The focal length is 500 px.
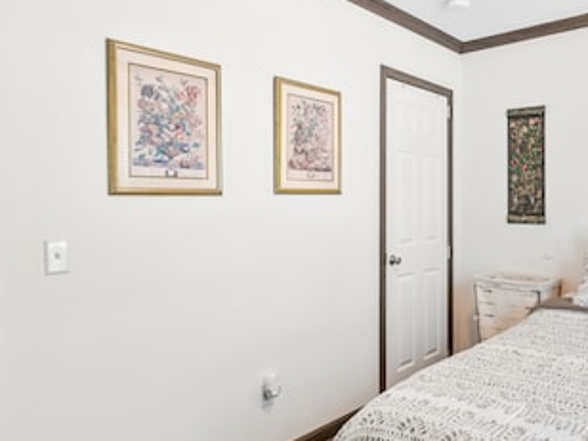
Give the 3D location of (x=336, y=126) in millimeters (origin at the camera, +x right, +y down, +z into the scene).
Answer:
(258, -516, 2773)

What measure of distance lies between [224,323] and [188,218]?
1.64 ft

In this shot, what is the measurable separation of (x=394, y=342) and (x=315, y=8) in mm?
2027

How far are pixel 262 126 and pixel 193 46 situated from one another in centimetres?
46

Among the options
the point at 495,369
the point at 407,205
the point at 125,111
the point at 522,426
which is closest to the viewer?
the point at 522,426

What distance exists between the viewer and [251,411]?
2.43 meters

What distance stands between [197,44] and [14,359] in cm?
136

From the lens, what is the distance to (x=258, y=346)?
8.04 feet

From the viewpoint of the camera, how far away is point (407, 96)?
3.22 meters

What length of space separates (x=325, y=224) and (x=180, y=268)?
2.81 ft

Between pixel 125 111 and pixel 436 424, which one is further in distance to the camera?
pixel 125 111

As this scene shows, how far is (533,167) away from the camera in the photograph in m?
3.25

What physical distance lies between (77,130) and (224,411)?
1.32 metres

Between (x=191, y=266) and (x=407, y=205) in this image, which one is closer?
(x=191, y=266)

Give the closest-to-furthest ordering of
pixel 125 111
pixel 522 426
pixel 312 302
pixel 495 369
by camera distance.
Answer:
pixel 522 426
pixel 495 369
pixel 125 111
pixel 312 302

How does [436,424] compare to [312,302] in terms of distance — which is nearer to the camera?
[436,424]

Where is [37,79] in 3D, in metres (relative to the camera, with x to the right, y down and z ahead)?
(-0.82, -0.46, 1.83)

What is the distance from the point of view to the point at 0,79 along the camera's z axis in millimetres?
1766

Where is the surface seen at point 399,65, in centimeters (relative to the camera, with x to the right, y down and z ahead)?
(70, -99, 316)

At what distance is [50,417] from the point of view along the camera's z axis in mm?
1876

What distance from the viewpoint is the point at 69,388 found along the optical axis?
6.28ft

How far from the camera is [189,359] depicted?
2.22 metres

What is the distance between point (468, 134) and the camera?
365 cm
